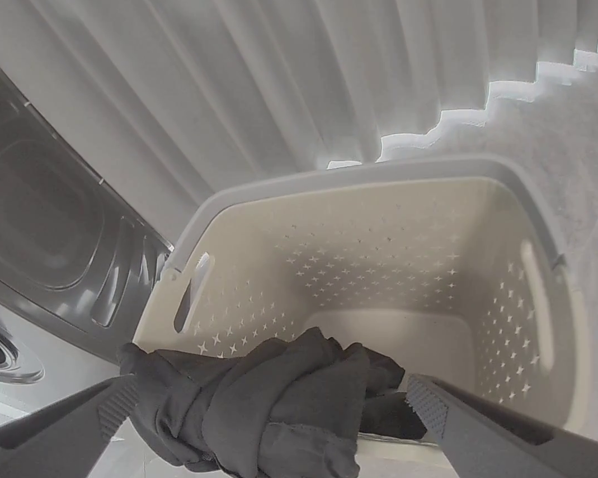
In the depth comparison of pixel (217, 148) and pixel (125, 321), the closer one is pixel (125, 321).
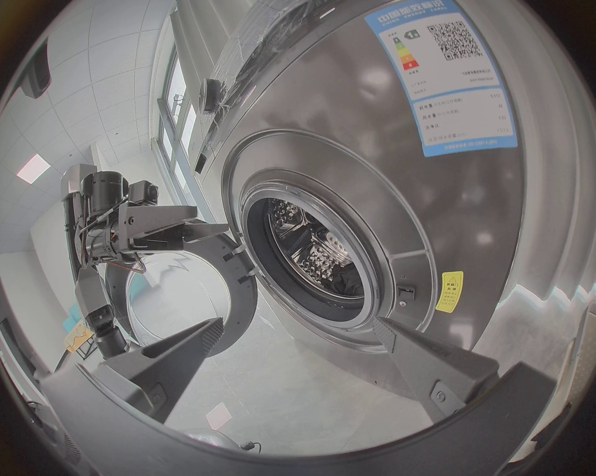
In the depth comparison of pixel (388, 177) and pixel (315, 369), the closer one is pixel (388, 177).
